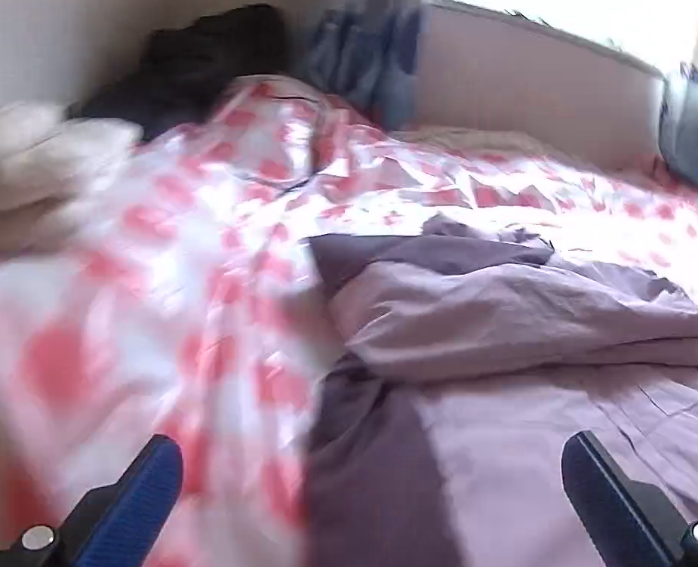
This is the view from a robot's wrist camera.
Is the lilac jacket at (508, 483) nearer than 13 cm to the camera or not? True or false? Answer: False
Is the red-checked bed cover at (128, 333) nearer than 77 cm to the camera or not? True or false? Answer: True
Is the spot at pixel (321, 218) nearer than 100 cm to the camera or not? True or false? Answer: True
Is the spot at pixel (654, 368) nearer than 20 cm to the camera or not? True or false? Answer: False
Is the spot at pixel (39, 469) nearer than 30 cm to the camera or not? True or false? Answer: True
Is the spot at pixel (323, 451) nearer than 17 cm to the camera or not? True or false? Answer: False
Which sits closer to the camera, the spot at pixel (95, 537) or the spot at pixel (676, 457), in this frame? Tell me briefly. Answer: Should be the spot at pixel (95, 537).
